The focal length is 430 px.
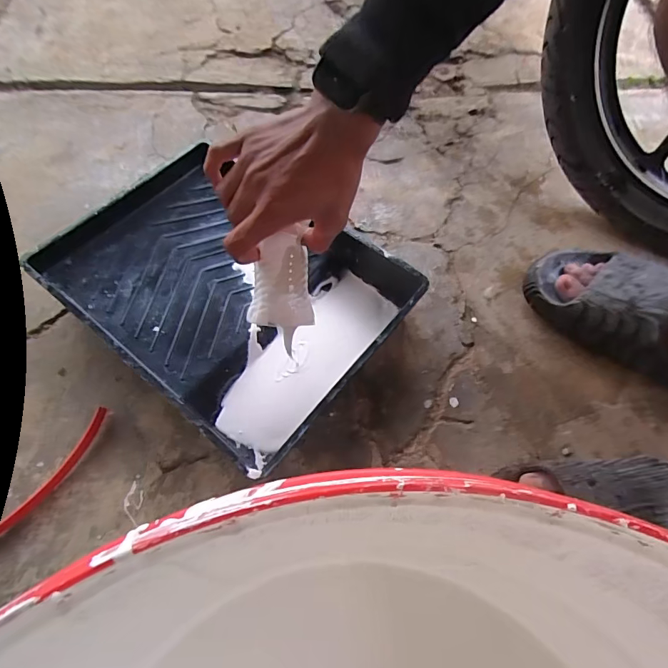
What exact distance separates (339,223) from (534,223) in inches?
14.65

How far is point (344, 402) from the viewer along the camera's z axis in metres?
0.483

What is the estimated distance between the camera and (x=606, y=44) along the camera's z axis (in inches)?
20.05

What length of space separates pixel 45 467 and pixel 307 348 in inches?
11.50

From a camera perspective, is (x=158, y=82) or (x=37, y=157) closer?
(x=37, y=157)

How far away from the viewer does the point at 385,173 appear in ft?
2.109

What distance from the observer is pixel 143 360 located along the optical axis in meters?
0.454

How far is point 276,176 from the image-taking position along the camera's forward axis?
1.060ft

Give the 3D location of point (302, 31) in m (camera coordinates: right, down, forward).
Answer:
(-0.057, -0.561, 0.796)

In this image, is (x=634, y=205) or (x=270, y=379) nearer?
(x=270, y=379)

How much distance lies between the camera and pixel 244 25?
768 mm

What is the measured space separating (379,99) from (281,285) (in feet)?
0.543

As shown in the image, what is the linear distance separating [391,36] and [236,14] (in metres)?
0.679

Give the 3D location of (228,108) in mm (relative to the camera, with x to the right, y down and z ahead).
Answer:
(-172, -367, 698)

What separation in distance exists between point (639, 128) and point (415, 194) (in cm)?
40.1

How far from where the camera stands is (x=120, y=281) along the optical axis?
1.625ft

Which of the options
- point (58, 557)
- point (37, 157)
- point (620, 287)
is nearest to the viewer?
point (58, 557)

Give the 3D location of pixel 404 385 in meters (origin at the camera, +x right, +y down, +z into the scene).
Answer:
(0.081, 0.060, 0.498)

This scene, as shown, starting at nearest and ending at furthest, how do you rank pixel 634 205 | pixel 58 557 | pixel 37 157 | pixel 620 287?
pixel 58 557
pixel 620 287
pixel 634 205
pixel 37 157

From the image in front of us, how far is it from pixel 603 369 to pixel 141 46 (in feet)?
2.852

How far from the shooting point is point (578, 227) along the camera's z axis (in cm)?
59.8

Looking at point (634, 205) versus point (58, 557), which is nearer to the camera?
point (58, 557)

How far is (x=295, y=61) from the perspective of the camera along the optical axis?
2.506 ft
